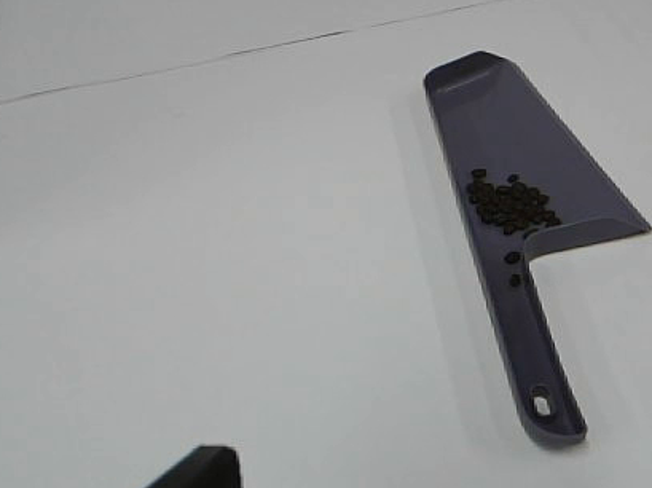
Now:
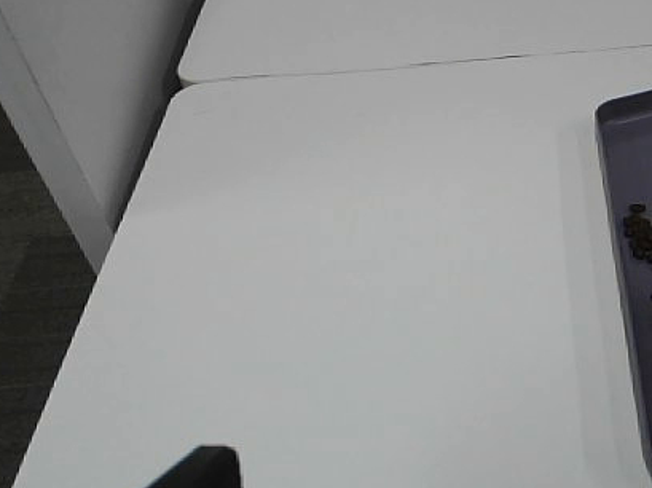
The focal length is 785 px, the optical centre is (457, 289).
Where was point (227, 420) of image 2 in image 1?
[82, 468]
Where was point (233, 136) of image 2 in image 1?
[40, 159]
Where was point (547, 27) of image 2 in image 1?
[362, 0]
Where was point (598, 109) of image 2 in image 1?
[426, 78]
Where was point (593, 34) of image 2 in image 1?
[410, 2]
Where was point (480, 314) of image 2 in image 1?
[338, 306]
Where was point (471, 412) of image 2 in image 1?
[343, 408]
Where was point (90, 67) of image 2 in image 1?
out of view
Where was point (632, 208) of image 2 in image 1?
[473, 173]
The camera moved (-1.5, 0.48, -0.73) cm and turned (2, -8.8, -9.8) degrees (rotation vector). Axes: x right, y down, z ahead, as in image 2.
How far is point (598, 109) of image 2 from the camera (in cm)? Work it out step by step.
Match in image 1: (426, 78)
Lens distortion: small
With the camera's turn undone = (426, 78) rotated by (-2, 8.8, 9.8) degrees = (580, 113)
Disparity in x = 580 - 598 = -18 px
Pixels from centre = 580 - 457 = 123 px
Depth = (focal length * move right - pixels from centre * move ahead) / disparity = (785 * (-1.5) - 123 * (-0.73)) / (-18) = (-1177.5 - (-89.79)) / (-18) = -1087.71 / (-18) = 60.4 cm
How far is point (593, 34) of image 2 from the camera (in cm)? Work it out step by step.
Match in image 1: (410, 2)
Lens distortion: small
With the camera's turn undone = (410, 2) rotated by (-2, 8.8, 9.8) degrees = (577, 37)
Disparity in x = 577 - 593 = -16 px
Pixels from centre = 577 - 457 = 120 px
Depth = (focal length * move right - pixels from centre * move ahead) / disparity = (785 * (-1.5) - 120 * (-0.73)) / (-16) = (-1177.5 - (-87.6)) / (-16) = -1089.9 / (-16) = 68.1 cm
